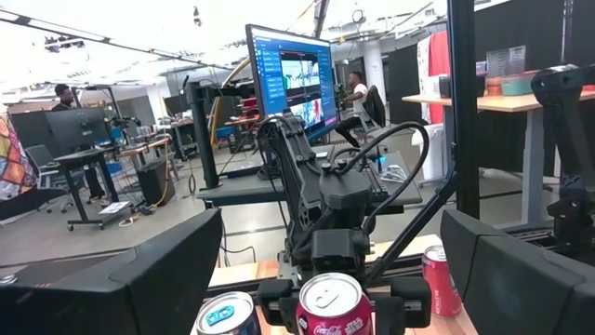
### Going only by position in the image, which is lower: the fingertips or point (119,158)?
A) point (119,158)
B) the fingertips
B) the fingertips

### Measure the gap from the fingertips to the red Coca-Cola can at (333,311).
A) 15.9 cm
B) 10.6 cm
A) 15.9 cm

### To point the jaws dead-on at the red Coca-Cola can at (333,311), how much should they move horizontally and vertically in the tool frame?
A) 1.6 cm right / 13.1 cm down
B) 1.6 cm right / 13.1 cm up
A) 1.6 cm right / 13.1 cm down

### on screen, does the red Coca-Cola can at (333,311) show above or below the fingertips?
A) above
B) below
B) below

